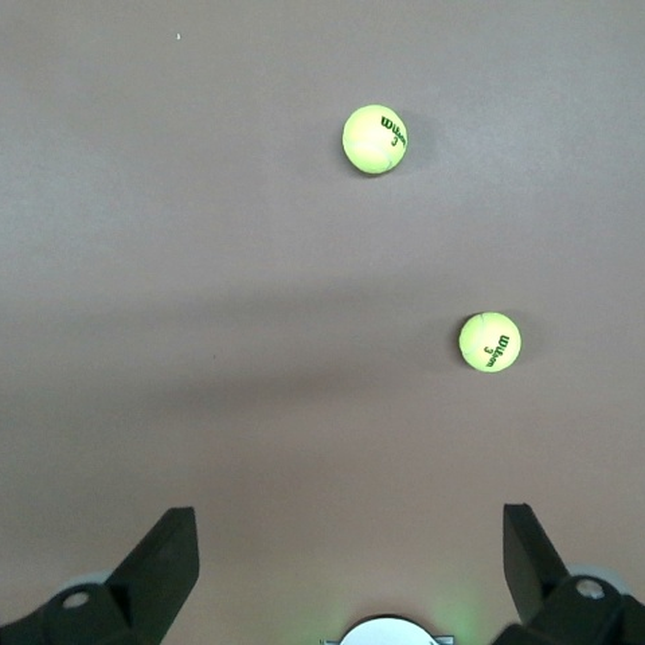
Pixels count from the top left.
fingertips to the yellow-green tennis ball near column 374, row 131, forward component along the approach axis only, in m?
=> 0.384 metres
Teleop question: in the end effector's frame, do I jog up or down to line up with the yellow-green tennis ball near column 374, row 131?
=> up
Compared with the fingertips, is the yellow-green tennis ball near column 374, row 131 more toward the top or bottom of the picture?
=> top
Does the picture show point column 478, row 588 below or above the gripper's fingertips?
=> below
